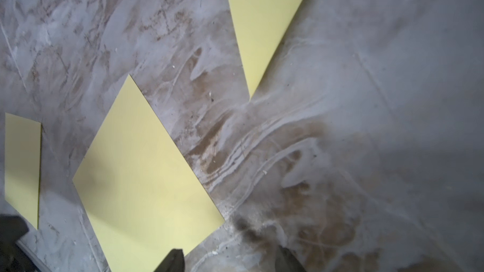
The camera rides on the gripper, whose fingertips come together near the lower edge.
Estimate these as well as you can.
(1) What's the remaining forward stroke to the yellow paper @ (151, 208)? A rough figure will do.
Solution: approx. 0.06 m
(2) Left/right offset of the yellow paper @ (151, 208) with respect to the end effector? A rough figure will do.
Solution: 0.07 m to the left
